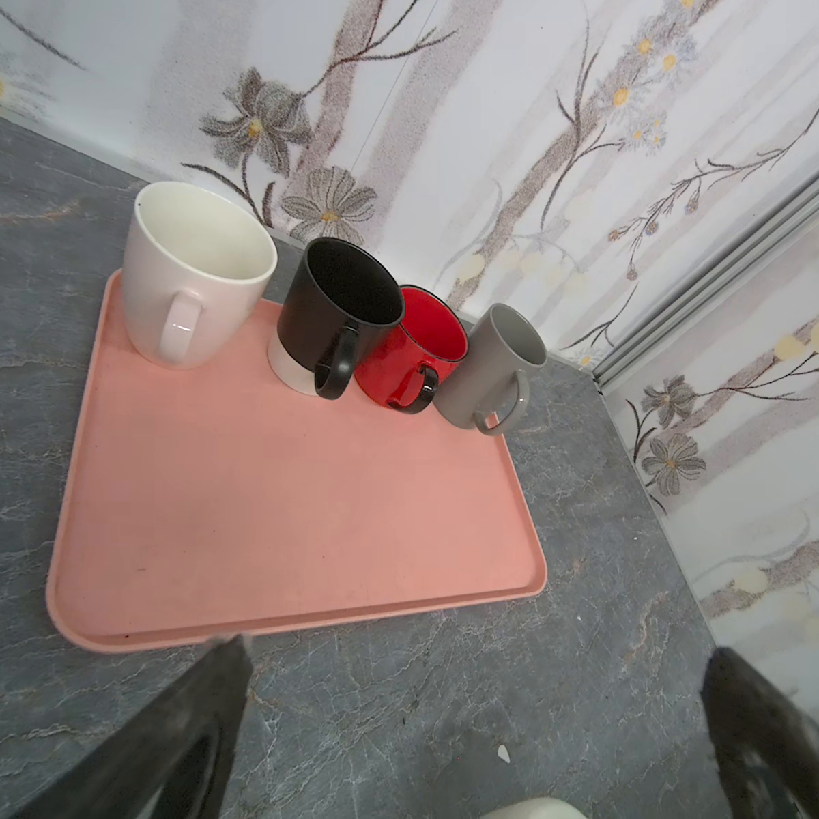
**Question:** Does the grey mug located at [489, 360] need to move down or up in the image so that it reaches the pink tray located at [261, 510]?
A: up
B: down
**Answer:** B

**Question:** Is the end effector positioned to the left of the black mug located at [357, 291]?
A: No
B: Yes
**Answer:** A

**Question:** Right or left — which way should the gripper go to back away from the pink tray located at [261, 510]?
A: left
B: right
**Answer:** B

